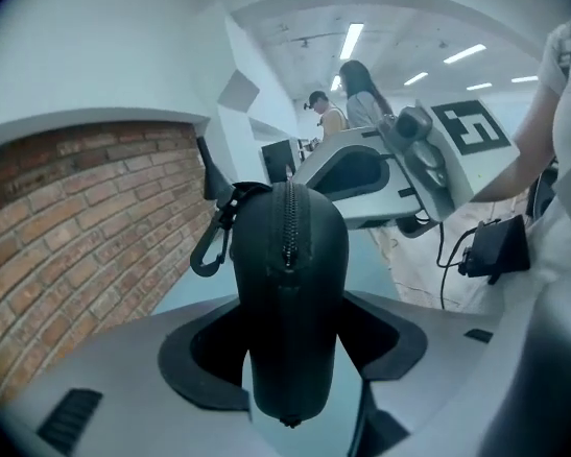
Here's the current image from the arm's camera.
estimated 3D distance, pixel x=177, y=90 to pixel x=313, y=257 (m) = 0.918
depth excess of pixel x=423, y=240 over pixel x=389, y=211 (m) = 1.318
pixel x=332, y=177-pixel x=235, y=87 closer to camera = pixel x=332, y=177
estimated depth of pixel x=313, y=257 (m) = 0.074
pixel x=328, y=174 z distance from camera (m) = 0.130
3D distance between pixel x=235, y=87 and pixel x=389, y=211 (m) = 1.070
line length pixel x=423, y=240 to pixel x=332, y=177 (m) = 1.980
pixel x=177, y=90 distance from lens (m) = 0.490
